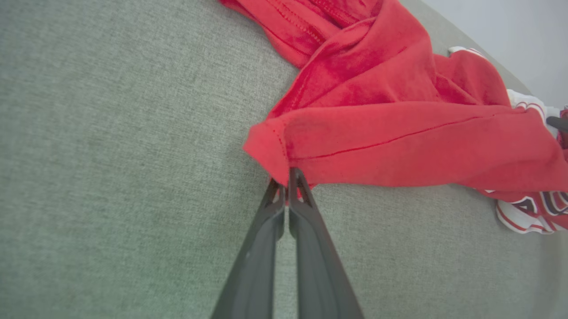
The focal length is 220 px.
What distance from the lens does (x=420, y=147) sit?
0.474 feet

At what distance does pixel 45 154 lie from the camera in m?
0.089

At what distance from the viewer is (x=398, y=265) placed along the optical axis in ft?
0.494

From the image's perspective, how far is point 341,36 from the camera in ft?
0.448

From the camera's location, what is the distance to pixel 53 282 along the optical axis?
0.086m

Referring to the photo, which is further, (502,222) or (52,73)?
(502,222)

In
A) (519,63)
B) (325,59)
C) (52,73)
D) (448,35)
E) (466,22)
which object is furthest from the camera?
(519,63)

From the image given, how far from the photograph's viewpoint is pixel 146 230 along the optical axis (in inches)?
3.98

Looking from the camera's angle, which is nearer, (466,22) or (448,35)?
(448,35)

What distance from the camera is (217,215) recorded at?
0.113m

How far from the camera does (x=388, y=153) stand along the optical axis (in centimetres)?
14.1

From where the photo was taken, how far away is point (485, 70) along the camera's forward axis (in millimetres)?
212

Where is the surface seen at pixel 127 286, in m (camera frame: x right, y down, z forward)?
(-0.073, 0.055, 0.096)

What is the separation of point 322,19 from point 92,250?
18.3 centimetres

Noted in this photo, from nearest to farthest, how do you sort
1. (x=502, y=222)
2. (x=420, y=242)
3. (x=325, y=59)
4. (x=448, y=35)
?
(x=325, y=59)
(x=420, y=242)
(x=502, y=222)
(x=448, y=35)

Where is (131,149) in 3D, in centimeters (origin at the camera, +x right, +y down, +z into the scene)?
(-7.5, -0.9, 10.2)

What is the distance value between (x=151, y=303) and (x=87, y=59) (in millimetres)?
124

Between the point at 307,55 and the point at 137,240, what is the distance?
14.6 cm

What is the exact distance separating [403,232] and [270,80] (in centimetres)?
14.4

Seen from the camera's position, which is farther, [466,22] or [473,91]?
[466,22]

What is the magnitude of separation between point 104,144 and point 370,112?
5.70 inches

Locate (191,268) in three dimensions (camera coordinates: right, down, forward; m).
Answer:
(-0.047, 0.050, 0.106)

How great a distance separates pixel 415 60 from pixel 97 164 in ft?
0.720
